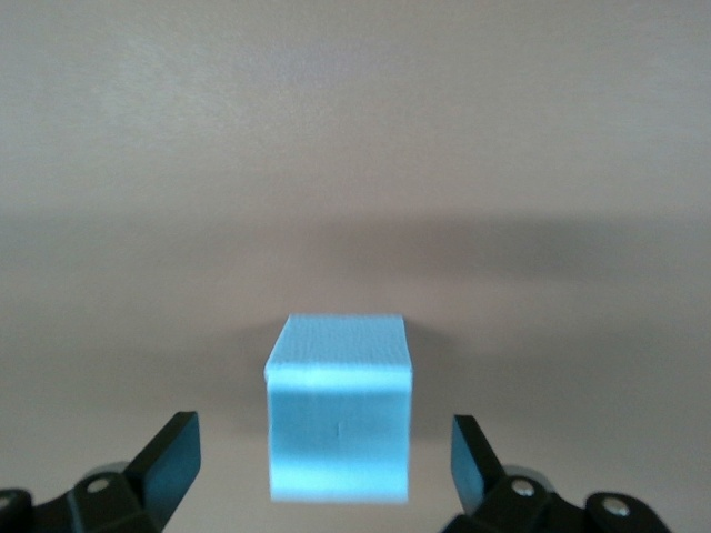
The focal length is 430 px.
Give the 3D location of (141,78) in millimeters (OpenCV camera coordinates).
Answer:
(-101, -88, 198)

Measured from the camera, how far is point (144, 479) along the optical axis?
0.370ft

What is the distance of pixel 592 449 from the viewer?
9.44 inches

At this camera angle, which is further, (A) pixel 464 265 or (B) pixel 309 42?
(A) pixel 464 265

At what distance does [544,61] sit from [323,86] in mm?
100

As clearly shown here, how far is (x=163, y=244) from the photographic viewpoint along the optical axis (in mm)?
217

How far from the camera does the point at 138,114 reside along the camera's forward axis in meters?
0.202

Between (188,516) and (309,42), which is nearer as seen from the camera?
(309,42)

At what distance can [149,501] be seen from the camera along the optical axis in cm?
11.4

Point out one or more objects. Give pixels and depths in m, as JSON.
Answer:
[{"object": "blue cube", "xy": [339, 422], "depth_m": 0.163}]

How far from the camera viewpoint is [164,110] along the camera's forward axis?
0.201m

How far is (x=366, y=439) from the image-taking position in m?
0.164

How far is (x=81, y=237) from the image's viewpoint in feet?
0.712

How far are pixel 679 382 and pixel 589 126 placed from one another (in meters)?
0.146

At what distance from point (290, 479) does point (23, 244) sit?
0.594 feet

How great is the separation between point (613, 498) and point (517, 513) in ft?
0.078

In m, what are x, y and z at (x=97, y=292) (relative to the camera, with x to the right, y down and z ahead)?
(-0.137, 0.013, 0.225)
